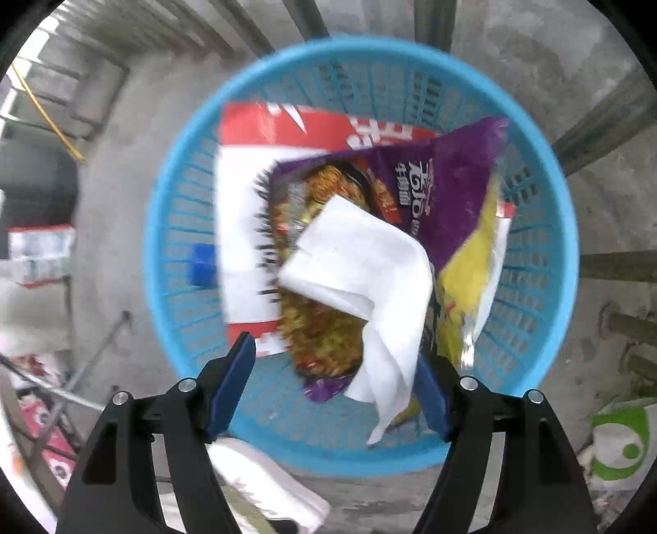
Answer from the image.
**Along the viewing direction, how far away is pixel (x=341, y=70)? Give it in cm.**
Roughly 10.2 cm.

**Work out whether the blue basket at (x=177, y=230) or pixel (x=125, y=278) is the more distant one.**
Pixel (x=125, y=278).

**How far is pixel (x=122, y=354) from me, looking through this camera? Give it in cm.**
Roughly 39.6 cm.

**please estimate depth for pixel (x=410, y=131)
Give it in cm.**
Roughly 12.4 cm.

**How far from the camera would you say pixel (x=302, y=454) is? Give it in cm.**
Roughly 11.7 cm.

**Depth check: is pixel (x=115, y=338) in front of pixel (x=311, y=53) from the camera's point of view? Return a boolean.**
False

